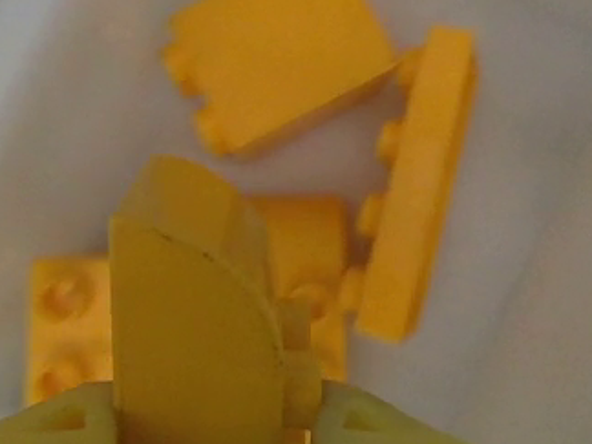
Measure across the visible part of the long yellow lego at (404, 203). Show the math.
Real size ≈ 6.1 cm
Edges: (372, 334), (449, 27)
Size in the image = sqrt((449 - 372)^2 + (334 - 27)^2) = 317 px
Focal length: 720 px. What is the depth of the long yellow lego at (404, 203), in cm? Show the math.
Depth = focal length * real size / size in the image = 720 * 6.1 / 317 = 13.9 cm
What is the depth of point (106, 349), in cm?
13.7
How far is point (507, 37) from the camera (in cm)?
17.0
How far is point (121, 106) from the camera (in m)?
0.162
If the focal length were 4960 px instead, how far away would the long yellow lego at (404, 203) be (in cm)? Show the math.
Depth = focal length * real size / size in the image = 4960 * 6.1 / 317 = 95.4 cm
